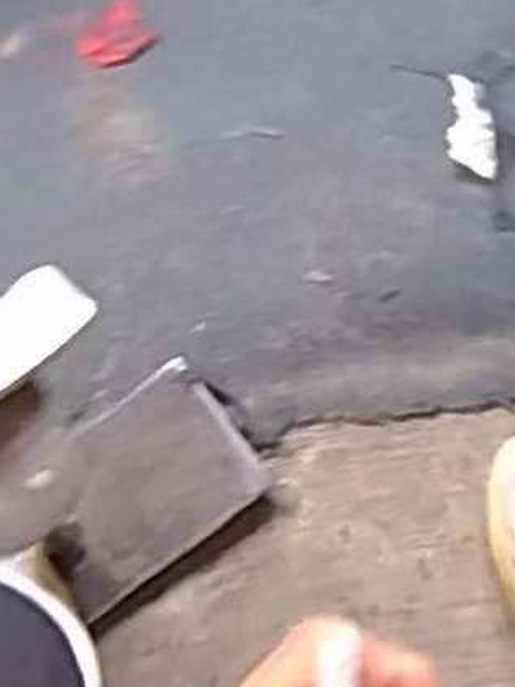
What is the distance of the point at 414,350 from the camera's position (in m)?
0.801

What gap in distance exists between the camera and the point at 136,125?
0.829 meters

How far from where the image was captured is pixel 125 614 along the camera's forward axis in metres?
0.753

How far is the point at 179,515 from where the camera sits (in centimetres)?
76.3

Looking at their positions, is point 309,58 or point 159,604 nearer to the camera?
point 159,604

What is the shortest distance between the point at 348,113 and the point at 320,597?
0.319m

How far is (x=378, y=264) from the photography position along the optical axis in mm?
813

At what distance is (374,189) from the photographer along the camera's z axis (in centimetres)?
82.8

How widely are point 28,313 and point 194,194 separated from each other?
15.61 inches

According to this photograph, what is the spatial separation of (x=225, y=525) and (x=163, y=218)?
0.655ft

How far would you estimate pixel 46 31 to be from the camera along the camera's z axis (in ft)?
2.784

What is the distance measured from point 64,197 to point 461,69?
0.946ft

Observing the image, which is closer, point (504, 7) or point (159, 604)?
point (159, 604)

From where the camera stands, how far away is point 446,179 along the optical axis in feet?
2.712

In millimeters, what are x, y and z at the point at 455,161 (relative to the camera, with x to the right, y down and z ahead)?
(135, -123, 829)

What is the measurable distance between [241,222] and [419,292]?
0.126 metres

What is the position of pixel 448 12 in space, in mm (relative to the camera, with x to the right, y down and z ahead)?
(137, -236, 859)

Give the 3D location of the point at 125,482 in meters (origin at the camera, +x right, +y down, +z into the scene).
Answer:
(-0.078, 0.081, 0.759)

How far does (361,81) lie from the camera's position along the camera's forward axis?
85.1cm

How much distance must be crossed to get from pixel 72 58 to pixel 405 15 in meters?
0.238

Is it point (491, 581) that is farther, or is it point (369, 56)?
point (369, 56)
